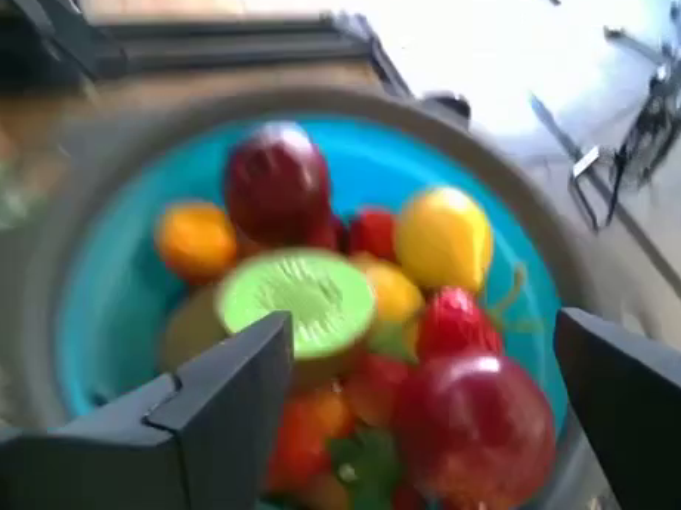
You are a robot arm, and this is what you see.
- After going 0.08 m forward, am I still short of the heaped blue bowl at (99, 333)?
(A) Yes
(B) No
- B
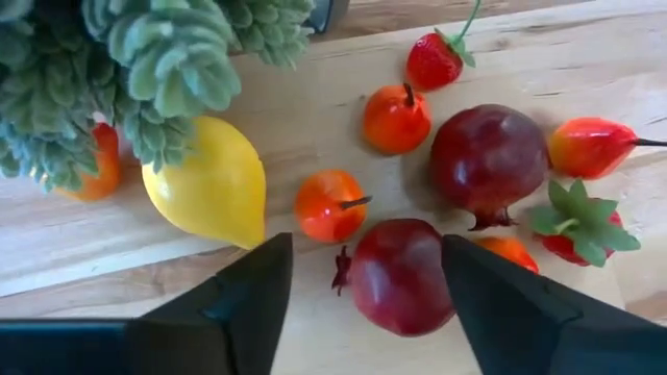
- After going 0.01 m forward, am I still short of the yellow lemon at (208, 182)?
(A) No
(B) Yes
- B
